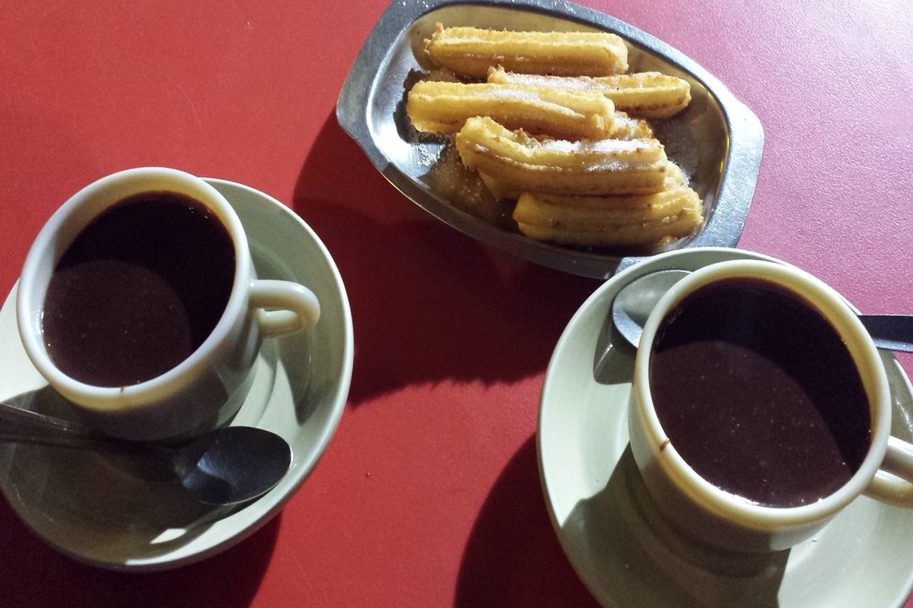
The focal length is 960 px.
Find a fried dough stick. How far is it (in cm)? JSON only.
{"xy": [562, 160], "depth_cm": 41.5}
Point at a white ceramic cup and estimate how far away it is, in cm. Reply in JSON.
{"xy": [208, 364], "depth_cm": 30.4}
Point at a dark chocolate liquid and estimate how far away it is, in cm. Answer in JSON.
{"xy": [758, 394], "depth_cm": 30.9}
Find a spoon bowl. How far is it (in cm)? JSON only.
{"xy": [641, 302], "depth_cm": 35.9}
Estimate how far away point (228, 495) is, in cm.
32.0
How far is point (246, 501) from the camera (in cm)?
32.0
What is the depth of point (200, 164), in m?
0.438
